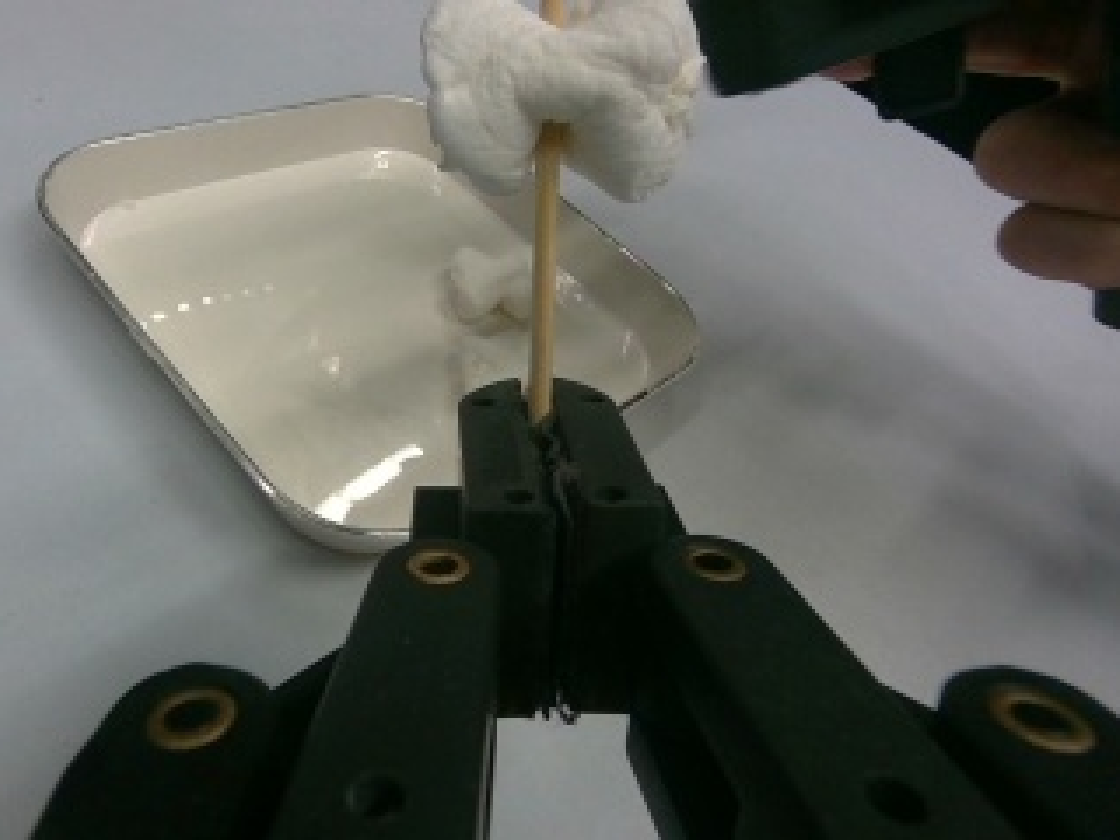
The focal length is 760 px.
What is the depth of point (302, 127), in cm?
25.2
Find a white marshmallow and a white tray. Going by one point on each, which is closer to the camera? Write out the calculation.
White marshmallow: pixel (593, 71), depth ~ 10.0 cm
White tray: pixel (281, 285), depth ~ 21.9 cm
Comparison: 10.0 < 21.9
Answer: white marshmallow
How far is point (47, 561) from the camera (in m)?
0.151
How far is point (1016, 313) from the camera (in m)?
0.344
